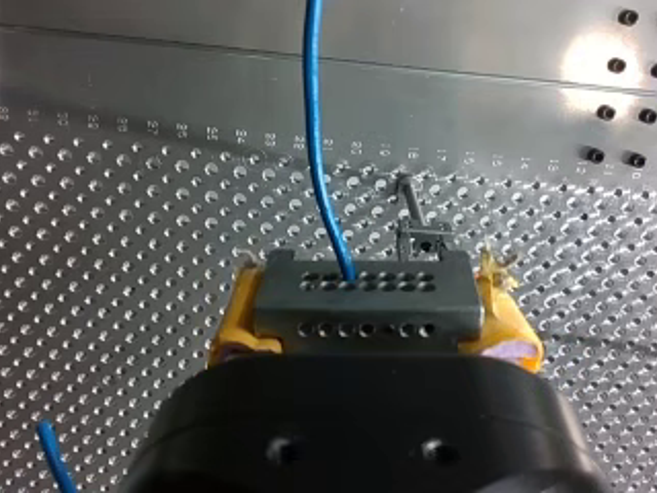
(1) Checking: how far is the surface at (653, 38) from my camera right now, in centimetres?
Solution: 39.3 cm
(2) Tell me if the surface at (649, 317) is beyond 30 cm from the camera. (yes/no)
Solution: yes
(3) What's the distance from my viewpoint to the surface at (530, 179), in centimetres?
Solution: 43.1 cm
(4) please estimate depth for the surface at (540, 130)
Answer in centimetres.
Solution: 41.8 cm
